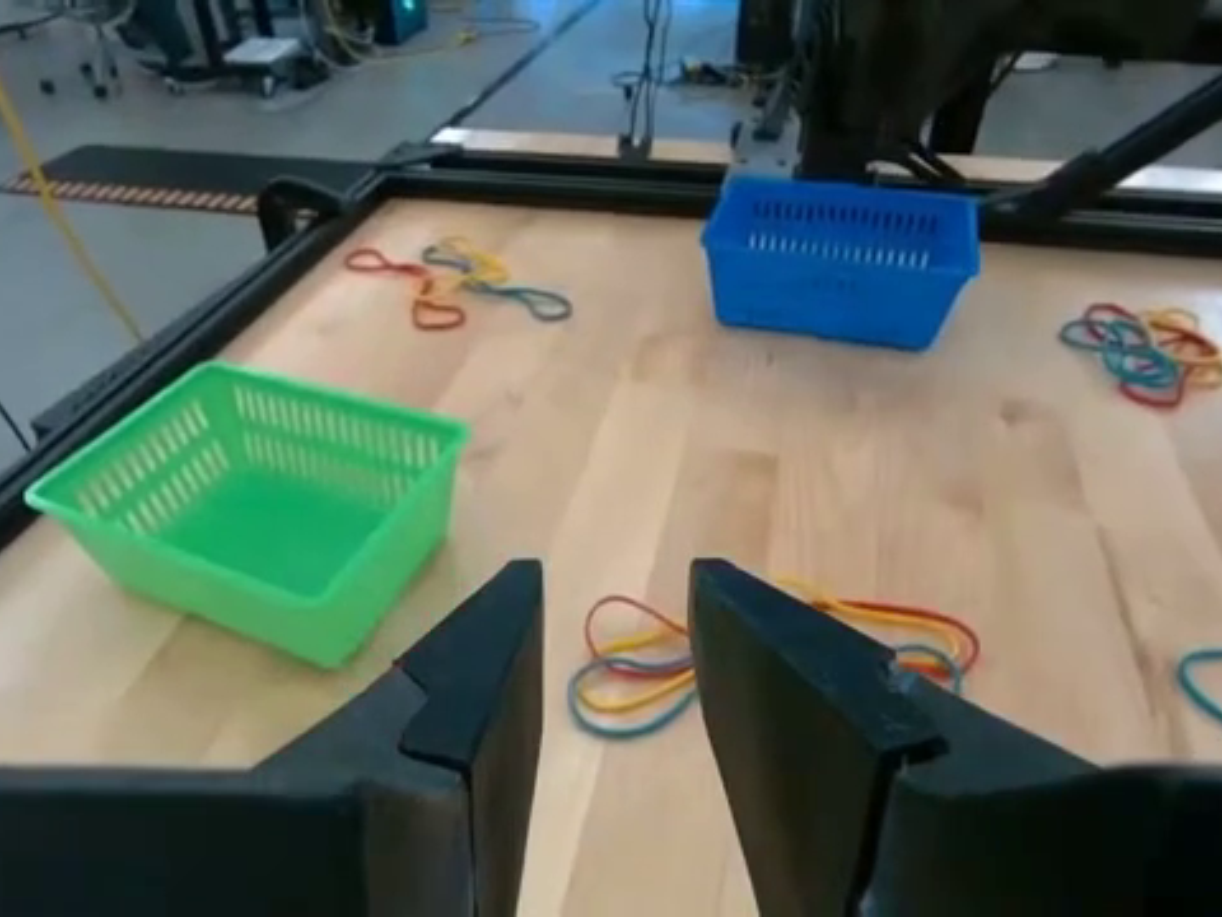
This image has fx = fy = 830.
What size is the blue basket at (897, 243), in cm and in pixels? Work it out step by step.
True size ≈ 14.3 cm
Edge pixels: (707, 250), (973, 276)
Apparent size = √((973 - 707)² + (276 - 250)²) = 267 px
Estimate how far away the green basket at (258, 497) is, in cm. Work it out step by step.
True size ≈ 15.2 cm
Edge pixels: (108, 432), (422, 557)
Apparent size = √((422 - 108)² + (557 - 432)²) = 338 px
Depth = focal length × true size / apparent size = 830 × 15.2 / 338 = 37.3 cm
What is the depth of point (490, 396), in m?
0.473
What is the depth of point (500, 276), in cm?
58.8
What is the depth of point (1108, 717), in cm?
29.4
